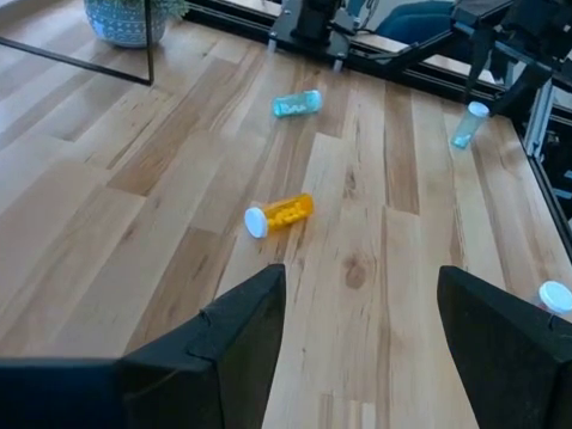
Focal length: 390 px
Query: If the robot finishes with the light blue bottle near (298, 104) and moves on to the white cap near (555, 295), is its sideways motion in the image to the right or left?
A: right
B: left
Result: A
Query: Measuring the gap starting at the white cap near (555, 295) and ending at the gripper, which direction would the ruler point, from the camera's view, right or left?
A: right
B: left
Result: B
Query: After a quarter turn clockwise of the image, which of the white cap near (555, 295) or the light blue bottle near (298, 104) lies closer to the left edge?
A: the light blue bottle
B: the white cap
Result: B
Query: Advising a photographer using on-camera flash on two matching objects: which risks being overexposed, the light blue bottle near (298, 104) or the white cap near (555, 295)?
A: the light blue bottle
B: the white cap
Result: B
